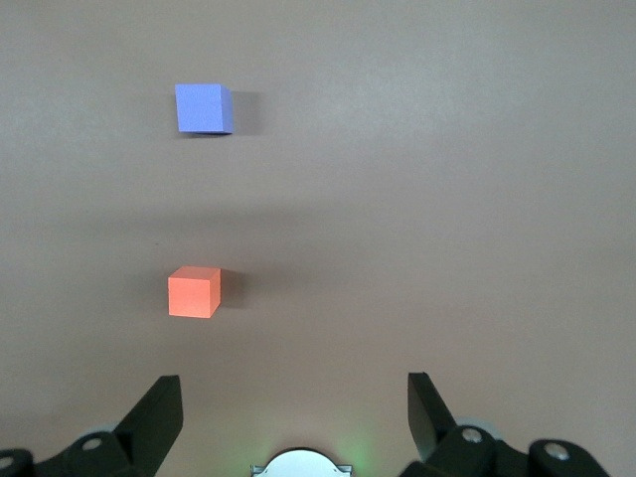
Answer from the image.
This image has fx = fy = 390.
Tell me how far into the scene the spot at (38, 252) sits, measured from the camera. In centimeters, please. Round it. 62
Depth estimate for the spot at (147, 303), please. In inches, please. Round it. 25
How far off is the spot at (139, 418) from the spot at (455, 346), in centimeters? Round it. 62
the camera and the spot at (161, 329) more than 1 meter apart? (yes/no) no
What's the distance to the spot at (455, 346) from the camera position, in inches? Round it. 26
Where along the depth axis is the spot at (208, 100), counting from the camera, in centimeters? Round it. 50
